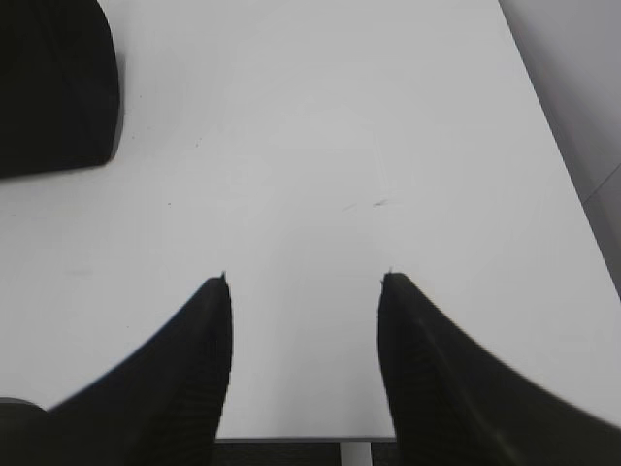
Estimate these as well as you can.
Q: Range to the bag at pixel <53, 86>? Reply in plain English.
A: I'd estimate 33.8cm.
Q: Work out how far pixel <457, 63> is from the camera's viewpoint. Reply in plain English.
A: Around 49.2cm.
Q: Along the viewing direction, how far away is pixel <587, 381>? Reply in plain English.
A: About 32.2cm.
Q: Find the depth of pixel <360, 170>. Reply in plain English.
A: That's 41.1cm.
Q: In this image, is pixel <549, 354> over 20cm away from the camera?
A: Yes.
Q: Camera distance of pixel <195, 341>? Reply in plain English.
A: Close to 8.7cm.
